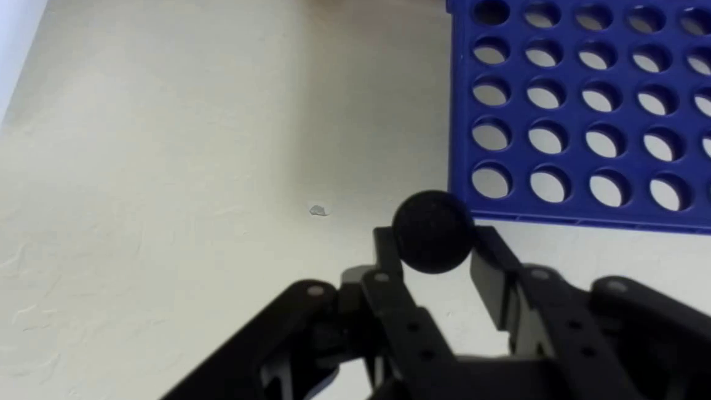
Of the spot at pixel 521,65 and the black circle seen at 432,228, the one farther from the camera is the spot at pixel 521,65.
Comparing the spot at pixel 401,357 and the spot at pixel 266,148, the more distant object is the spot at pixel 266,148.
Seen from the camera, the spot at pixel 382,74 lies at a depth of 40 cm.
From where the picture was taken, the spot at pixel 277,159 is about 36 cm away.
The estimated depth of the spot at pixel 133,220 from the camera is 33 cm.
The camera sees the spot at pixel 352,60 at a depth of 40 cm.
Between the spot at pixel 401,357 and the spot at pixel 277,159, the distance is 28 cm.
